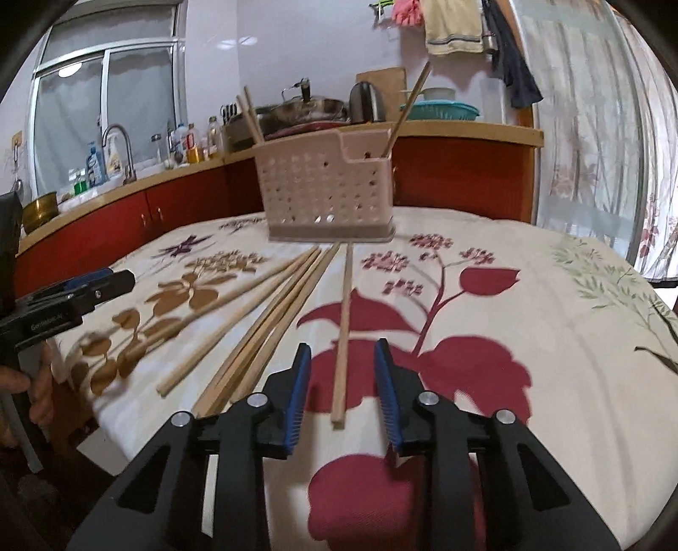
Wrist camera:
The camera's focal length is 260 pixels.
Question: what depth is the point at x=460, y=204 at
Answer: roughly 562 mm

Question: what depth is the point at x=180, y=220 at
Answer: roughly 843 mm

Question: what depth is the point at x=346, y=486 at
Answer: roughly 86 mm

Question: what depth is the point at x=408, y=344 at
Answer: roughly 161 mm

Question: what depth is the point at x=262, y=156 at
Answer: roughly 309 mm

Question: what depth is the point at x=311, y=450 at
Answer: roughly 103 mm

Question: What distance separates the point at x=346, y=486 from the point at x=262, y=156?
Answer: roughly 360 mm

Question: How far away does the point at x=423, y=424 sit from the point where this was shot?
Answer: roughly 70 mm

